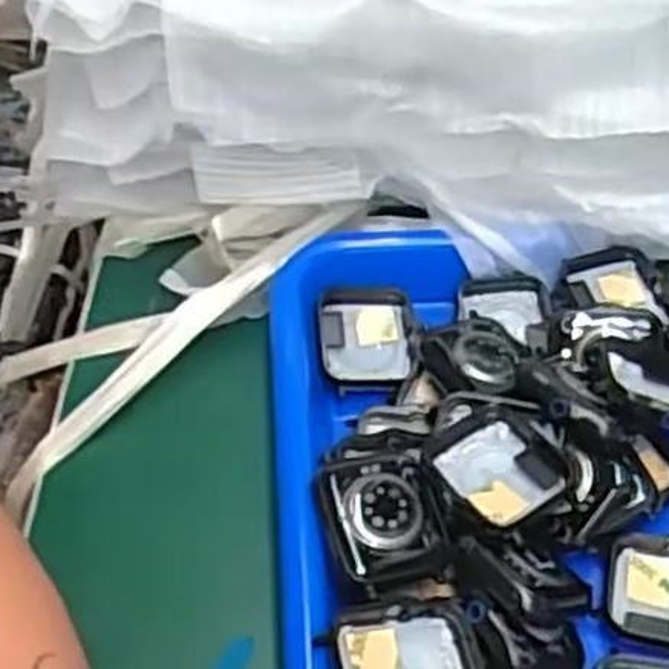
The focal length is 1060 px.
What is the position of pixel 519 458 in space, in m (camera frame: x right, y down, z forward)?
(0.061, 0.040, 0.343)

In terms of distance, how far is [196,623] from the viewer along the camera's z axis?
345 mm

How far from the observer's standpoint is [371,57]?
0.37 meters

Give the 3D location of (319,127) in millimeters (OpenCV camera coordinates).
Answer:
(-5, -78, 397)

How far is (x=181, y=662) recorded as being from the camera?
0.34m

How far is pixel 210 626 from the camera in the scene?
1.127ft

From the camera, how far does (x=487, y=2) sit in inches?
14.33

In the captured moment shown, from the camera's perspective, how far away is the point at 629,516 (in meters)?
0.34

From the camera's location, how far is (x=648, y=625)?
1.071ft

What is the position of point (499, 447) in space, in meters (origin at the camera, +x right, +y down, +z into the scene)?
(0.055, 0.037, 0.345)

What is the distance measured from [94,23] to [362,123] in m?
0.10

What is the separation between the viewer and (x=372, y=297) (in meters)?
0.41

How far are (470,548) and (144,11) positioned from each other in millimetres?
206

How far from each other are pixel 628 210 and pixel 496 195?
0.05 m

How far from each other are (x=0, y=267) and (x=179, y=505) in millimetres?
831

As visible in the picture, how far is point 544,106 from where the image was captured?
0.37m

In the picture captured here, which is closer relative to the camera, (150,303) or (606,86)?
(606,86)

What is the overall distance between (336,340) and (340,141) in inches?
2.98

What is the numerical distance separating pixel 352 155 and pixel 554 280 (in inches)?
3.68

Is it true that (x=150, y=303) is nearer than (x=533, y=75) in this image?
No
